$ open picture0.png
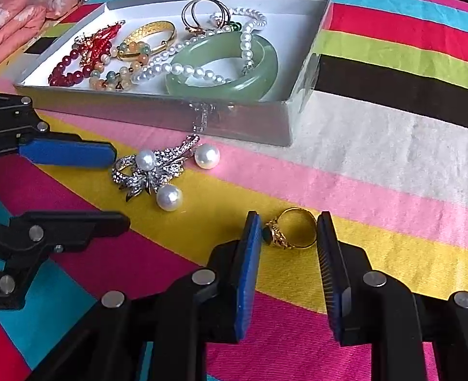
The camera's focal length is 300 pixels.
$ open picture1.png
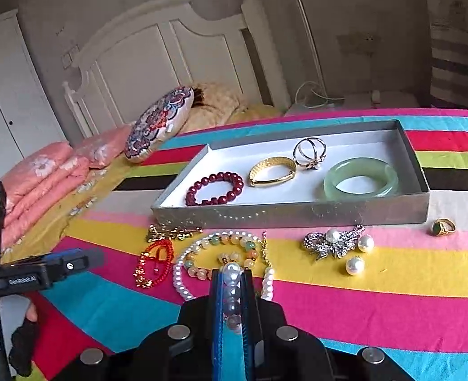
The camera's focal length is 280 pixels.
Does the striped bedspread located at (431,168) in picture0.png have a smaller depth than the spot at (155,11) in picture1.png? yes
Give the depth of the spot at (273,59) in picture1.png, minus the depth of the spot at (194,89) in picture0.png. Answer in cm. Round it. 88 cm
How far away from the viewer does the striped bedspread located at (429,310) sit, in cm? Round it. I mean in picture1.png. 14 cm
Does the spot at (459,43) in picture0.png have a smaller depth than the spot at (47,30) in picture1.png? yes
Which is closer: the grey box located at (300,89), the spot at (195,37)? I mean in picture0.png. the grey box located at (300,89)
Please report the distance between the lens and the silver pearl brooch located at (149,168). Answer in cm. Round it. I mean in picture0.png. 16 cm
